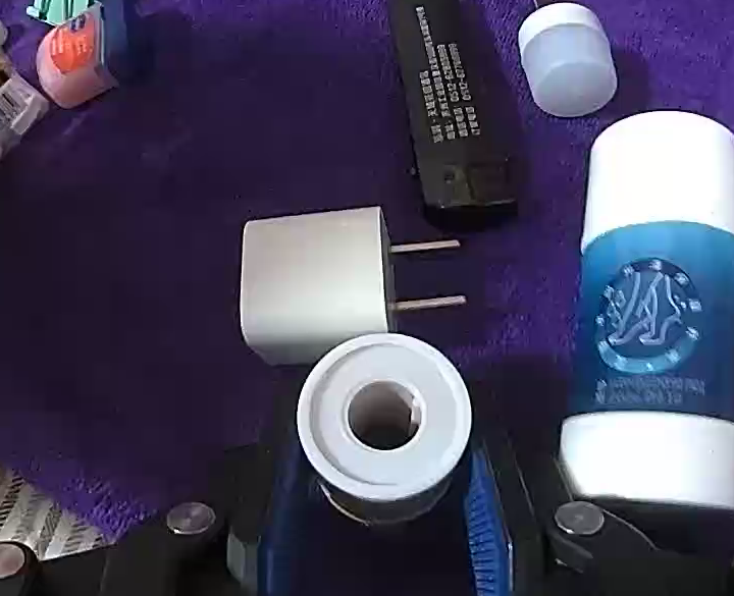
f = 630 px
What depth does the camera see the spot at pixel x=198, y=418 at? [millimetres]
138 mm.
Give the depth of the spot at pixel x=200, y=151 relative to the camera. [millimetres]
167 mm.
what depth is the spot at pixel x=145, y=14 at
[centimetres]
19.4 cm.
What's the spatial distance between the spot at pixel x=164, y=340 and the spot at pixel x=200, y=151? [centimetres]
5.5 cm.
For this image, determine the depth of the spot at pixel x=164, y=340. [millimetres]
147 mm.
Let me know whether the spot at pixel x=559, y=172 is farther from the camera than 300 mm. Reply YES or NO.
NO.
